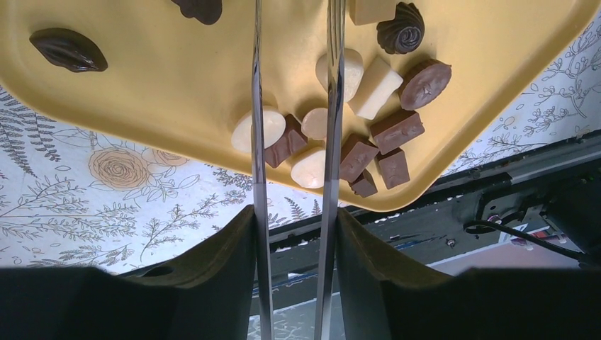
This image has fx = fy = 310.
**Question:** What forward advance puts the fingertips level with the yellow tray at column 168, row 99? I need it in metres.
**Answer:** 0.076 metres ahead.

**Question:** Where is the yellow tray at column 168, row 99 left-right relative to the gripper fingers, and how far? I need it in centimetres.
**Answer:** For the yellow tray at column 168, row 99: 8.2 centimetres to the left.

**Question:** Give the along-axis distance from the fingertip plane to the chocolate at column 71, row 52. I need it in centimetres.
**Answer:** Something like 6.4 centimetres.

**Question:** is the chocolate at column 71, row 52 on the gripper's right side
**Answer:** no

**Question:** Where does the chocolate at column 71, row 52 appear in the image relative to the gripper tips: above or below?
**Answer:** The chocolate at column 71, row 52 appears above the gripper tips in the image.

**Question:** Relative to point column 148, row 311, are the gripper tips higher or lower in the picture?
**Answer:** The gripper tips are higher in the picture.

